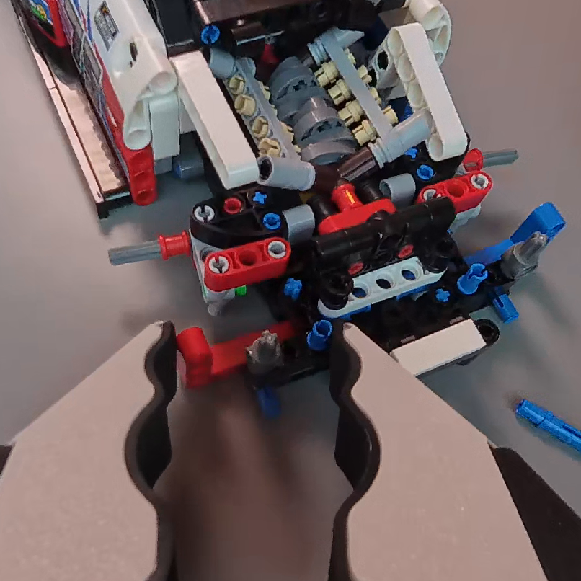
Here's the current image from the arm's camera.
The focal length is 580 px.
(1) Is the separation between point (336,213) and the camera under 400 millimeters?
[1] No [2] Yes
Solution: [2]
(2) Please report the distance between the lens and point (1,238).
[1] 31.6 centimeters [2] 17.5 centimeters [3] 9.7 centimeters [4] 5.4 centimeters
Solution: [2]
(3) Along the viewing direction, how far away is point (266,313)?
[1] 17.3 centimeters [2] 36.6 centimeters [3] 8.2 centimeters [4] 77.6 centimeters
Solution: [1]
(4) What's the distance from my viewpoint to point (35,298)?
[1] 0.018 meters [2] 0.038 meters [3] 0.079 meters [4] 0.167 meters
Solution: [4]
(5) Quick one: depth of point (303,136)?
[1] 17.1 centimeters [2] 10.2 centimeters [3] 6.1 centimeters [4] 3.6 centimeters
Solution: [1]
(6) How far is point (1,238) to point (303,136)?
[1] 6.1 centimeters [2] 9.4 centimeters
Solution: [2]
